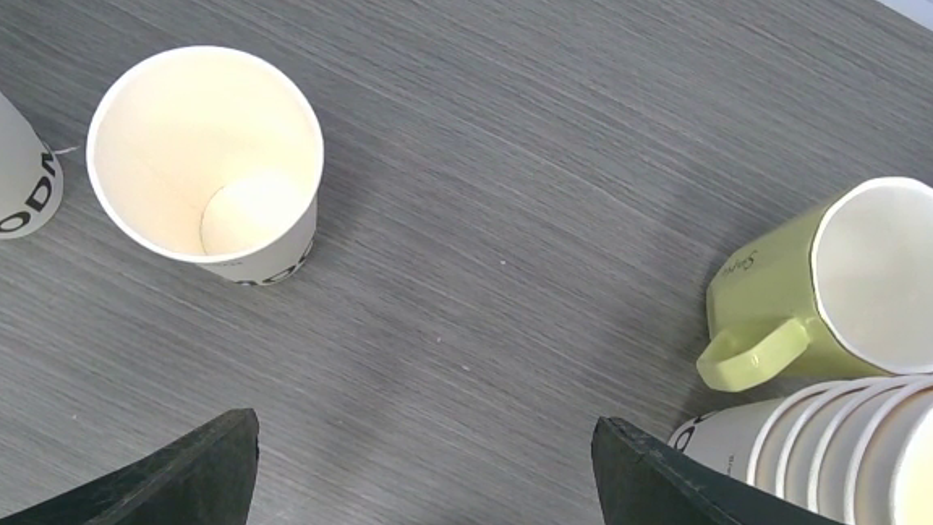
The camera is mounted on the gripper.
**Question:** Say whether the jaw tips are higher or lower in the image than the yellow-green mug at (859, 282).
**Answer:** lower

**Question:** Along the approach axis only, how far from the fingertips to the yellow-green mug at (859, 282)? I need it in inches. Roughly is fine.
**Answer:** 6

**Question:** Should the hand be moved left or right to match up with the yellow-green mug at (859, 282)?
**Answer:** right

